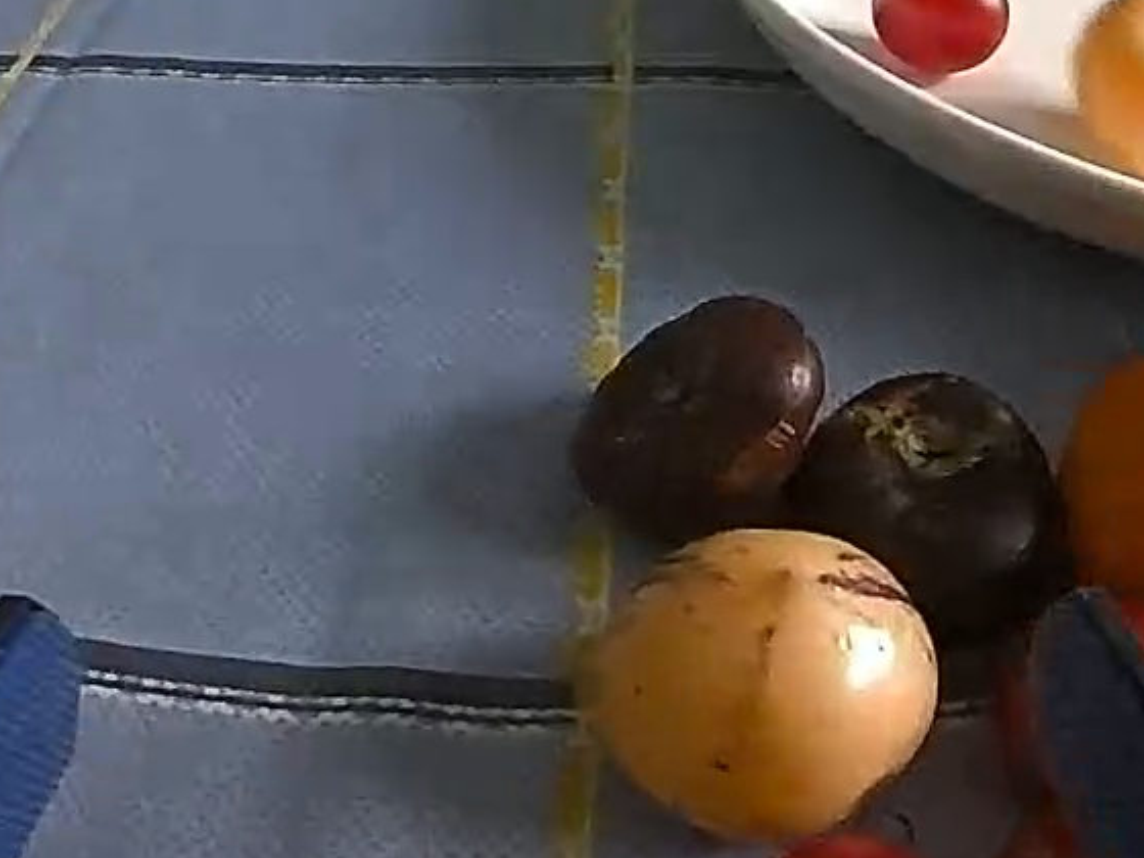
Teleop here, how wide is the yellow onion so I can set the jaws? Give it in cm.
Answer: 4.3 cm
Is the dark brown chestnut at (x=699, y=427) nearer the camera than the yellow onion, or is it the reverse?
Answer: the yellow onion
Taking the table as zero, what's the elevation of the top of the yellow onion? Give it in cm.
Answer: 3.5 cm
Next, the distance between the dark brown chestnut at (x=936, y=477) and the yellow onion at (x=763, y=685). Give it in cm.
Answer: 5.5 cm
